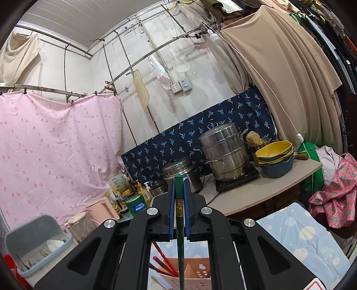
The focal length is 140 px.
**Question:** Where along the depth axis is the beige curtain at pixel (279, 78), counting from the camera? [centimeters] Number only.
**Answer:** 74.6

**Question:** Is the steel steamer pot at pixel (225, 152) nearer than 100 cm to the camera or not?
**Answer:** Yes

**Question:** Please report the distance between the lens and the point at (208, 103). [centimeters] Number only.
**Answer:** 119.4

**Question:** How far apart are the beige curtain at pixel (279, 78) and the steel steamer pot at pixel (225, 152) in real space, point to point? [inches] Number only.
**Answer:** 29.7

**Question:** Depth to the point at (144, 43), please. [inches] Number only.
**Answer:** 48.0

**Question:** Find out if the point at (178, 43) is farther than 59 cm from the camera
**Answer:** Yes

